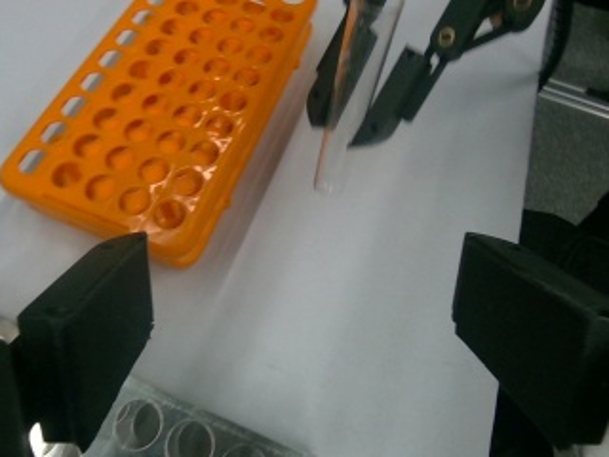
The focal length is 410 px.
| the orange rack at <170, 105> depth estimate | 25.9 centimetres |
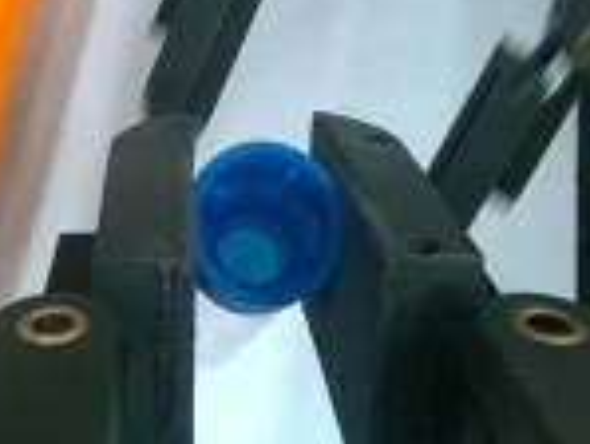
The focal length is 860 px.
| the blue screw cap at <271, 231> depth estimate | 10.1 centimetres |
